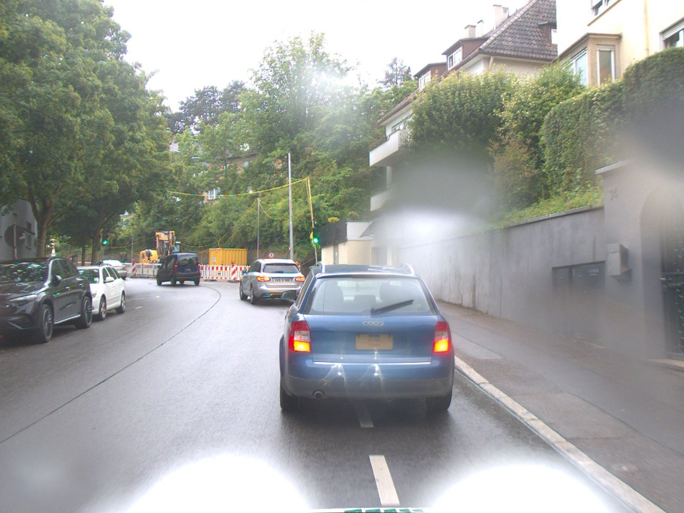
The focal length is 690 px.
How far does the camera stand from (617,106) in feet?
40.3

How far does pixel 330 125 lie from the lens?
177 feet

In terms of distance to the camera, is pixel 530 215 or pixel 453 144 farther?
pixel 453 144

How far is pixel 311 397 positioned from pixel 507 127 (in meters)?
13.8

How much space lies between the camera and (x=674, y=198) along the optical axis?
8962mm

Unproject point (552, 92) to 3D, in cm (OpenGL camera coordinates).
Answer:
(544, 405, -1767)

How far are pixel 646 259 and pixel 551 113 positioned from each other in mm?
9102

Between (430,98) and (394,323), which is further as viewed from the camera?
(430,98)

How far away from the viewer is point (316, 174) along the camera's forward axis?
5279 centimetres

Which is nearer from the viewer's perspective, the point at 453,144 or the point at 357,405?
the point at 357,405

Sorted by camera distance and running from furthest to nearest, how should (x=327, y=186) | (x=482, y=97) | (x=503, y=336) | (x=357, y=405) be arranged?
(x=327, y=186)
(x=482, y=97)
(x=503, y=336)
(x=357, y=405)

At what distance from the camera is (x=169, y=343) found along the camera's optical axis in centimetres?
1208

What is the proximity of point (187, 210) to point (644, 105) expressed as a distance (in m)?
63.1

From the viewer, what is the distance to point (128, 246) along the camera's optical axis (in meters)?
75.9

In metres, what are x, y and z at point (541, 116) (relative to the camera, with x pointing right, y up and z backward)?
(5.12, 3.44, -17.58)

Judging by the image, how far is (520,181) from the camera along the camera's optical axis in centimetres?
1722

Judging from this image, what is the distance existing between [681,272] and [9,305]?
37.1ft

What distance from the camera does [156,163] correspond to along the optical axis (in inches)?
1217

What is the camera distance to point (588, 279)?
1115cm

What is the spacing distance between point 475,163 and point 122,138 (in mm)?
11218

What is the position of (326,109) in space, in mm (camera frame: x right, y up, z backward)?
(-1238, 11129, -54929)

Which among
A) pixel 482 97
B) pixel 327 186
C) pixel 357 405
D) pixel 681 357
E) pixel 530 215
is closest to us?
pixel 357 405

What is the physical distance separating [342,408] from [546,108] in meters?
13.7
